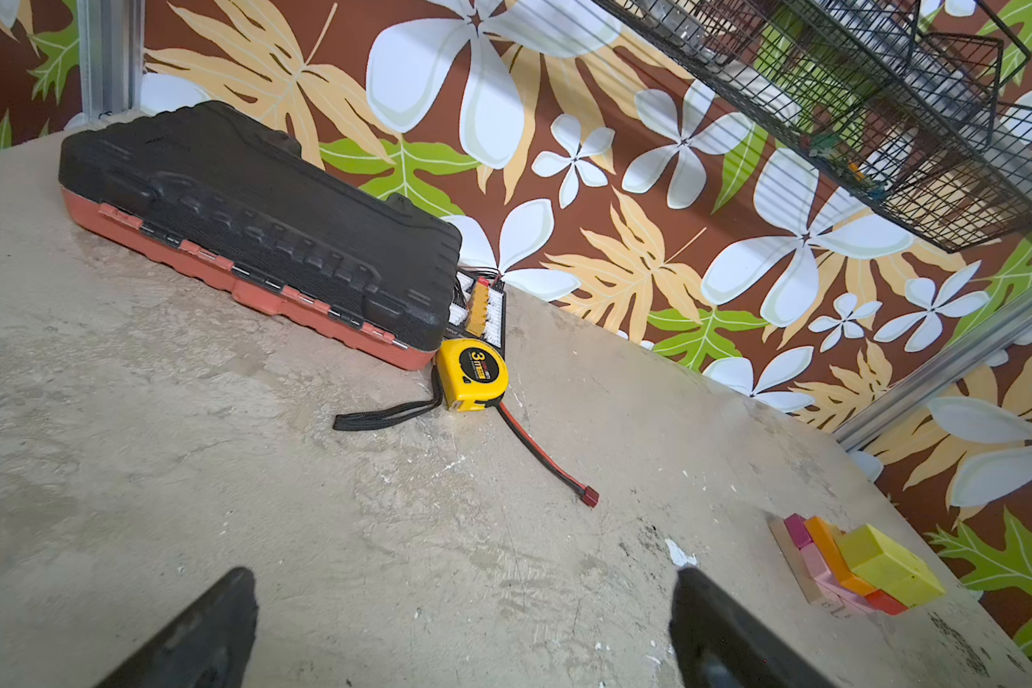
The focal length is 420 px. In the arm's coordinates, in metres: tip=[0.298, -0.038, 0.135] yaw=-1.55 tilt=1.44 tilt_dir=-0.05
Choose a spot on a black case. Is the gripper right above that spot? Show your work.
Black case: pixel (213, 178)
Going straight down, the gripper lands: below the picture
Error right in the picture ≈ -0.163 m
Error up in the picture ≈ 0.266 m
Picture right, in the arm's axes = (cos(yaw), sin(yaw)) = (cos(-1.55), sin(-1.55)) = (0.021, -1.000)
Picture up, in the arm's axes = (-sin(yaw), cos(yaw)) = (1.000, 0.021)
Move = error right × picture right + error up × picture up = -0.163 × (0.021, -1.000) + 0.266 × (1.000, 0.021) = (0.263, 0.169) m
Goal = tip + move = (0.298, -0.038) + (0.263, 0.169) = (0.561, 0.131) m
Distance to move = √(0.263² + 0.169²) = 0.313 m
Lined up (within 0.02 m)? 0.313 ≥ 0.02, so no
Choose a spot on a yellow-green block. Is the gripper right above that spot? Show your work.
Yellow-green block: pixel (877, 556)
Going straight down, the gripper lands: below the picture
Error right in the picture ≈ 0.397 m
Error up in the picture ≈ 0.137 m
Picture right, in the arm's axes = (cos(yaw), sin(yaw)) = (cos(-1.55), sin(-1.55)) = (0.021, -1.000)
Picture up, in the arm's axes = (-sin(yaw), cos(yaw)) = (1.000, 0.021)
Move = error right × picture right + error up × picture up = 0.397 × (0.021, -1.000) + 0.137 × (1.000, 0.021) = (0.145, -0.394) m
Goal = tip + move = (0.298, -0.038) + (0.145, -0.394) = (0.443, -0.432) m
Distance to move = √(0.145² + (-0.394)²) = 0.420 m
Lined up (within 0.02 m)? 0.420 ≥ 0.02, so no
